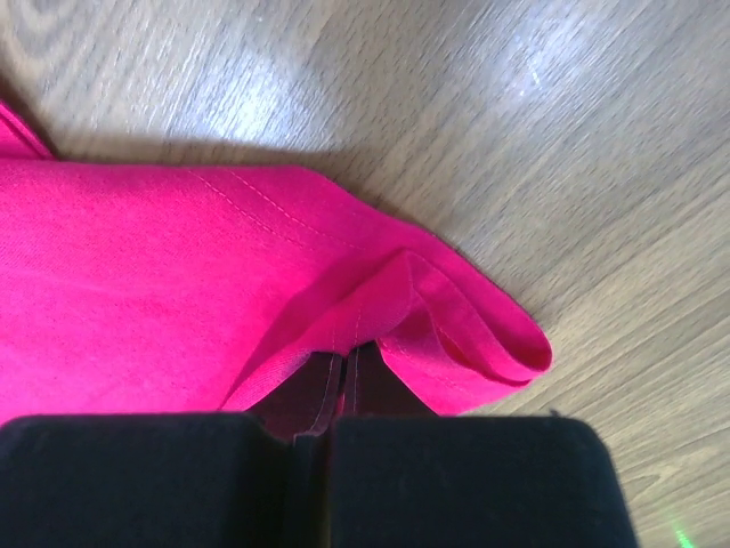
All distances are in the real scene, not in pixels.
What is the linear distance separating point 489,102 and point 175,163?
3.45 inches

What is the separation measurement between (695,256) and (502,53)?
0.091 m

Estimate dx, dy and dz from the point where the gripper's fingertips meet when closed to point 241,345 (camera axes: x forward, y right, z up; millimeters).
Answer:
(18, -41, -6)

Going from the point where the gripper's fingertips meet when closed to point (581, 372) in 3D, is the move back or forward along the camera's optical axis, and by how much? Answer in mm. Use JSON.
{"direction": "forward", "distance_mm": 23}

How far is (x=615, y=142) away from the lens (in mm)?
119

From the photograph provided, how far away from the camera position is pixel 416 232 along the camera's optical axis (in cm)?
13.5

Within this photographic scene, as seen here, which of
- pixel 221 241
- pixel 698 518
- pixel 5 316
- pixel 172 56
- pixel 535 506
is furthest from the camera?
pixel 698 518

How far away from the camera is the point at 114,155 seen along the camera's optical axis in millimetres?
125

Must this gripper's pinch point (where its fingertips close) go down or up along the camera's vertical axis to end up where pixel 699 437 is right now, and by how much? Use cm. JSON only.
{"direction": "down", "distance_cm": 5.1}

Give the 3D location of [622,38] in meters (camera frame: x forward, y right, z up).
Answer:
(0.104, 0.060, 0.056)

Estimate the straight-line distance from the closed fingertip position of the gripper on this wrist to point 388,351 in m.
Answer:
0.014

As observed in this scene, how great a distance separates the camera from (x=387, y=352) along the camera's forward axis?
0.497 ft

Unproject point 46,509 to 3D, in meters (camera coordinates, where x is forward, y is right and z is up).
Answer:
(0.030, -0.022, -0.016)

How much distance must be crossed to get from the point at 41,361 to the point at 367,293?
0.434ft

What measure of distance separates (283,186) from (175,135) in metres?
0.032

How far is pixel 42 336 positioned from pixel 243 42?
13.0 centimetres

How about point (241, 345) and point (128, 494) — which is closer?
point (128, 494)

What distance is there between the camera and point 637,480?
0.216m

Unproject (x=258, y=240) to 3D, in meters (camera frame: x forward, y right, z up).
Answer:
(0.134, -0.033, 0.011)

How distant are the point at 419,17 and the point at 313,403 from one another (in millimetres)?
89

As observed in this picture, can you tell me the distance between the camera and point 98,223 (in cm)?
12.8

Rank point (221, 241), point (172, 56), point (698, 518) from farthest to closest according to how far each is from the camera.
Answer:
point (698, 518)
point (221, 241)
point (172, 56)

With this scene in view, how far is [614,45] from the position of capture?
10.5 cm

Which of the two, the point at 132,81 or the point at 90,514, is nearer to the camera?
the point at 90,514

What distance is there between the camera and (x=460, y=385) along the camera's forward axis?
16.3 cm

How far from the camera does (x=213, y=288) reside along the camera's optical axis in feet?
0.485

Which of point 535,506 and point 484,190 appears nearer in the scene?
point 535,506
